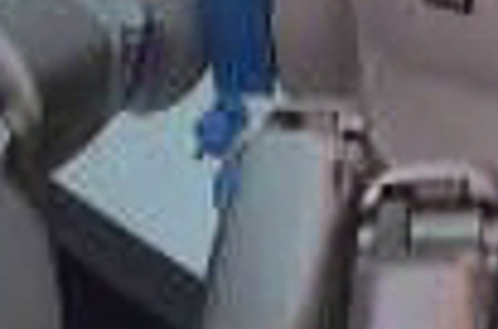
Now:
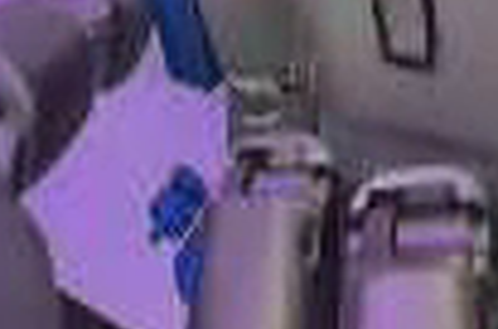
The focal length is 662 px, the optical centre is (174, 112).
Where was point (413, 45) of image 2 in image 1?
out of view
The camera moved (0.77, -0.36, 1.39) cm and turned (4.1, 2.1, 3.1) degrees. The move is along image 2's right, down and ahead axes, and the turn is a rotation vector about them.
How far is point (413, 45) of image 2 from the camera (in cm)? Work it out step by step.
Match in image 1: out of view, so can't triangulate
Estimated depth ≈ 11.5 cm
